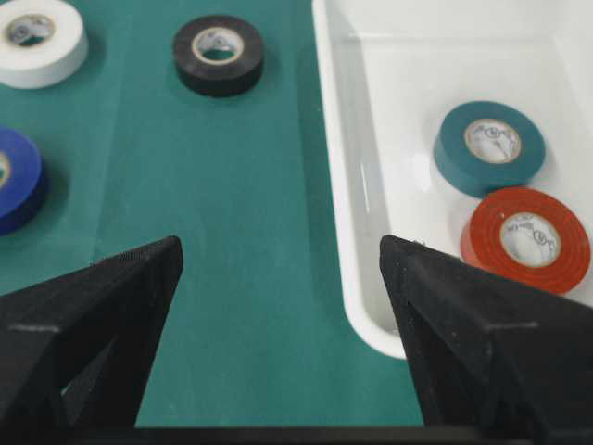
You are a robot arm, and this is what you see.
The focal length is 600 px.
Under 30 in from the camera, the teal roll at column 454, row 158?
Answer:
yep
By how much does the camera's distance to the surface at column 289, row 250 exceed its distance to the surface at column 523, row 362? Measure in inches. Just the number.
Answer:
11.4
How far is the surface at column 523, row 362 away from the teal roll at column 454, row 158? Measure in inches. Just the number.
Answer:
12.9
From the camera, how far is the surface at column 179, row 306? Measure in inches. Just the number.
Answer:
13.6
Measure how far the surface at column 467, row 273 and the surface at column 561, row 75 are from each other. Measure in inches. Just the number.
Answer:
16.0
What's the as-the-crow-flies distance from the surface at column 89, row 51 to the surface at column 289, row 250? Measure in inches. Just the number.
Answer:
8.6
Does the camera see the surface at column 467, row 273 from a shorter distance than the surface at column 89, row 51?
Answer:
yep
